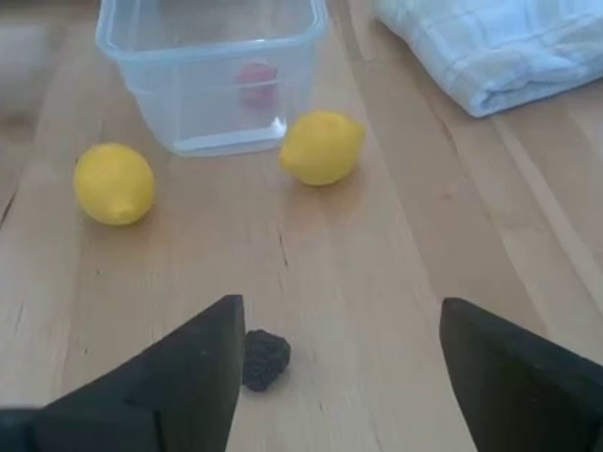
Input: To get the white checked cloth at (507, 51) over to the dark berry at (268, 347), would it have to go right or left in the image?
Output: Left.
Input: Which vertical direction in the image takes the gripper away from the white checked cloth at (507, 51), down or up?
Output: Down.
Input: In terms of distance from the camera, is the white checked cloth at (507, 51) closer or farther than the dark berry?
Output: Farther.
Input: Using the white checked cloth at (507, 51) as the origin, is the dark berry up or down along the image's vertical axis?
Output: Down.
